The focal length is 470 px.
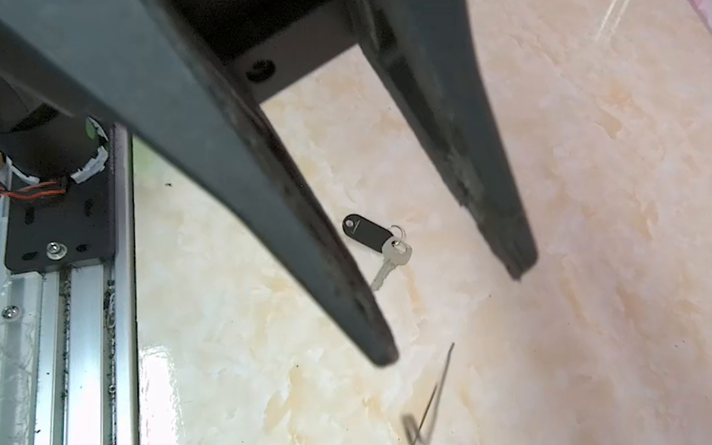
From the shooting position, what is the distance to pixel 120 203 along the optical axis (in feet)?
1.48

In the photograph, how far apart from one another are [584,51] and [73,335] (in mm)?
586

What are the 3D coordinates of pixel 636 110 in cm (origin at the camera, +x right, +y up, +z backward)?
(32.8, 12.3, -51.4)

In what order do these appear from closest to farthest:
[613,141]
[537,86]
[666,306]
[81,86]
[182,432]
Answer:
[81,86], [182,432], [666,306], [613,141], [537,86]

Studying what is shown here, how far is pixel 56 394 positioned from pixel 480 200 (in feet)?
1.29

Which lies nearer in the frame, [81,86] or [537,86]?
[81,86]

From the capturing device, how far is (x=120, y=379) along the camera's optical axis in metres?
0.38

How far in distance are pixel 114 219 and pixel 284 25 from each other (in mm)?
368

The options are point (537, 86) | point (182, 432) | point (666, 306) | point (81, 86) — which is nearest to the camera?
point (81, 86)

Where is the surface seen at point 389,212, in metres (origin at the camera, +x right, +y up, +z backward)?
(0.034, 0.007, -0.446)

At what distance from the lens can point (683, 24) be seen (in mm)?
596

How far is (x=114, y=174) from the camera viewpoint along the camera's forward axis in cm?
46.3

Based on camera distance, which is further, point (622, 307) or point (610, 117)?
point (610, 117)

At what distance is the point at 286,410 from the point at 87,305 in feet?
0.56

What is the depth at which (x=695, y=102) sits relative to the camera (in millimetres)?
523

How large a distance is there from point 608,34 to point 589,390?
0.44 meters

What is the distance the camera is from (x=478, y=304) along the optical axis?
397mm

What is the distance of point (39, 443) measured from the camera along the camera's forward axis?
0.36 m

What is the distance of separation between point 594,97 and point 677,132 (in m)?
0.10

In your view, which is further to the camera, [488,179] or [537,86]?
[537,86]

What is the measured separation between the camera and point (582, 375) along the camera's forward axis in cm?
36.3

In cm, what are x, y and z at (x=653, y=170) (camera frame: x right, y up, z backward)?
(32.5, 5.5, -47.2)

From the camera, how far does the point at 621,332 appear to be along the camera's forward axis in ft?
1.25
